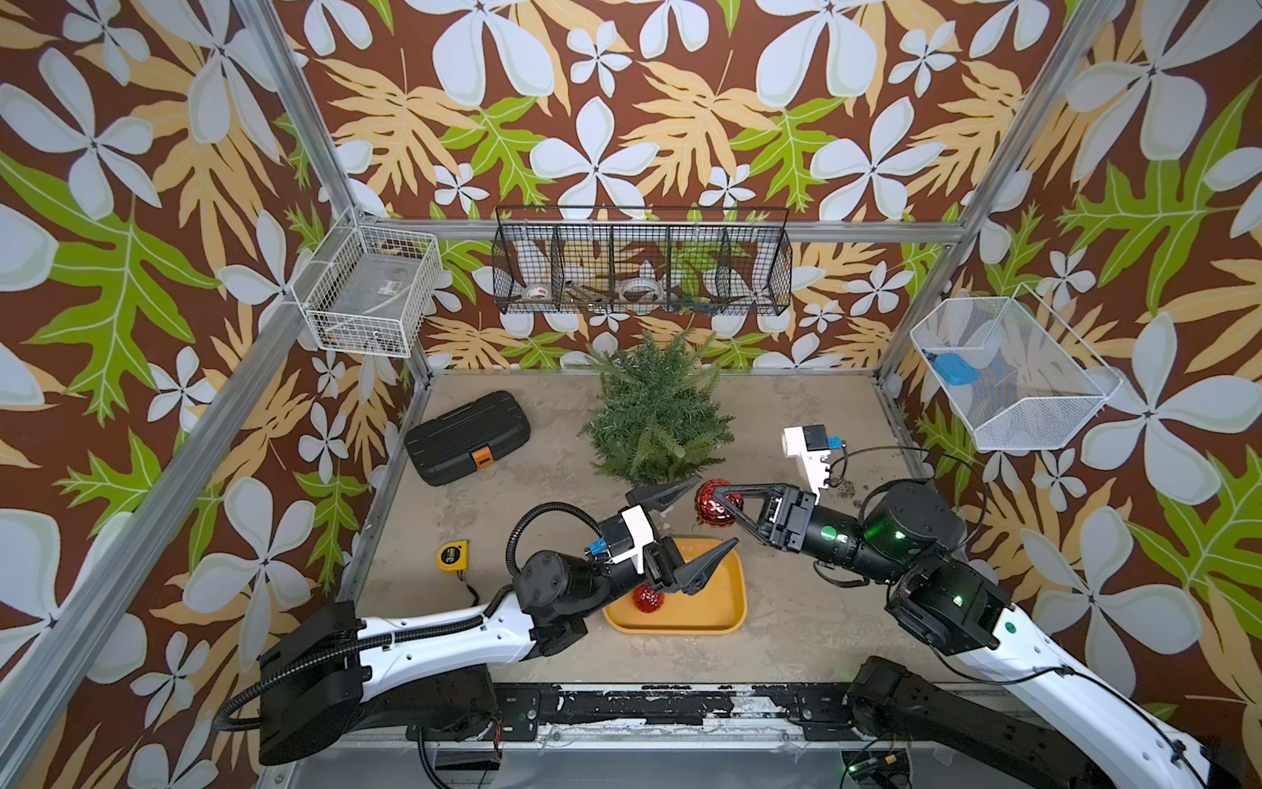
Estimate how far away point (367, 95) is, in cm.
78.7
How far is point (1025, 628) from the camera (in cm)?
45.3
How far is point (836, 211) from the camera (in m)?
0.937
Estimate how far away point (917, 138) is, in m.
0.836
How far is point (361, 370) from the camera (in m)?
0.996
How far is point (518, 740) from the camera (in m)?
0.733
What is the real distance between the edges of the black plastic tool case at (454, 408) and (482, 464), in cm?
14.6
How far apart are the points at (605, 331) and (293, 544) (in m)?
0.754
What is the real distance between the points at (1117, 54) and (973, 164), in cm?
21.2
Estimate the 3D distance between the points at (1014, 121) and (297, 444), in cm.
131.9
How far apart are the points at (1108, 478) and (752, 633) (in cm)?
56.3
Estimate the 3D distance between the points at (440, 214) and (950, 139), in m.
0.938
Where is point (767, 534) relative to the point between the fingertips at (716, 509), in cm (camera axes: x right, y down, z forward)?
4.5, 1.8, -4.5
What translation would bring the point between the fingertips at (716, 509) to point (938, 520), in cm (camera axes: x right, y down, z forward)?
18.2, -0.9, -10.4
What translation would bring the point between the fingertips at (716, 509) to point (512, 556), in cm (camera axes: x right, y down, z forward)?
-22.1, 4.5, -3.0
